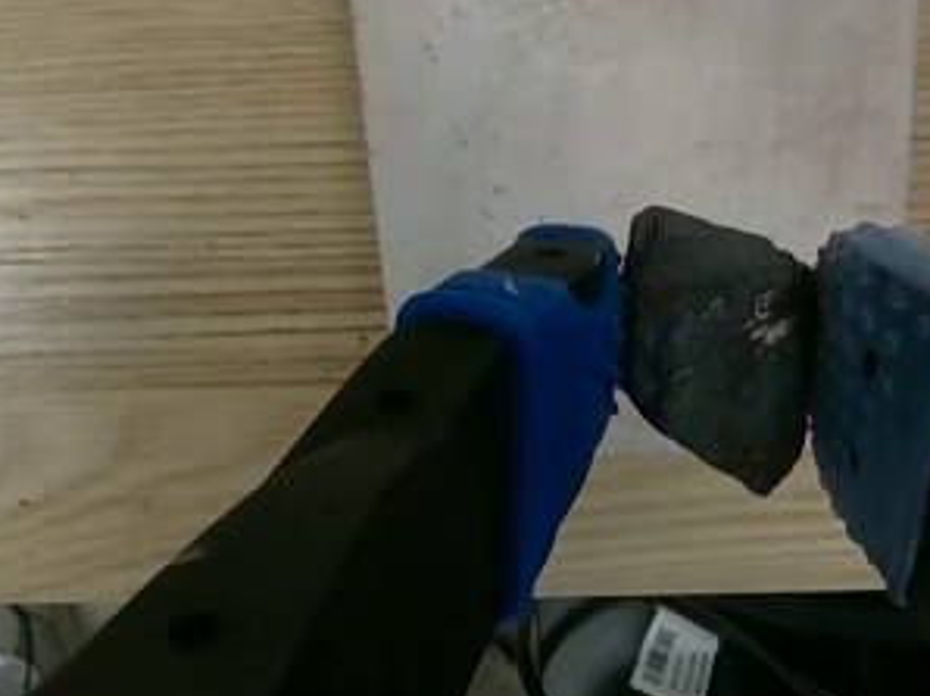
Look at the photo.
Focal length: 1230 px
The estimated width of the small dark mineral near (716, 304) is 22 mm.
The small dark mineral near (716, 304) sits 140 mm from the camera.
